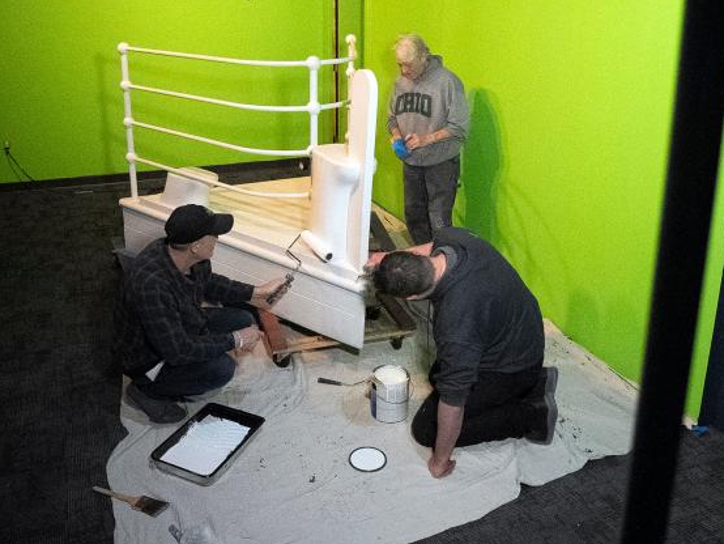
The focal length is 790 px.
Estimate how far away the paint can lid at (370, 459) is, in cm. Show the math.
Edges: (347, 460), (388, 460)
Physical size parallel to the image plane ≈ 15.1 cm
Apparent size = 388 − 347 = 41 px
Distance from the camera = focal length × physical size ÷ apparent size = 790 × 15.1 ÷ 41 = 291.0 cm
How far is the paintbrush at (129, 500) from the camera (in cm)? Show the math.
Edges: (92, 488), (168, 508)
Physical size parallel to the image plane ≈ 26.6 cm
Apparent size = √((168 − 92)² + (508 − 488)²) = 79 px
Distance from the camera = focal length × physical size ÷ apparent size = 790 × 26.6 ÷ 79 = 266.0 cm
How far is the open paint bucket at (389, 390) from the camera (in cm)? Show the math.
Edges: (389, 364), (389, 424)
Physical size parallel to the image plane ≈ 24.1 cm
Apparent size = 424 − 364 = 60 px
Distance from the camera = focal length × physical size ÷ apparent size = 790 × 24.1 ÷ 60 = 317.3 cm
